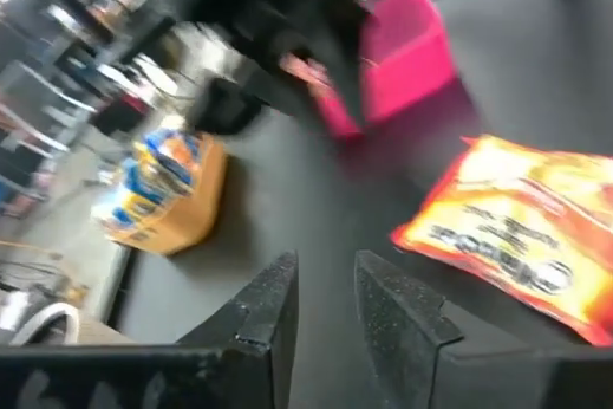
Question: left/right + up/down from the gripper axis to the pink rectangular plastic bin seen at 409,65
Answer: 10.5 cm to the right, 5.2 cm up.

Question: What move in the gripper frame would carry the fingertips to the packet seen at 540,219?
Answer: 14.6 cm to the right, 3.8 cm down, 12.5 cm forward.

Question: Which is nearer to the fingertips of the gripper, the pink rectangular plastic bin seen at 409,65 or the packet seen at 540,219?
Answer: The packet.

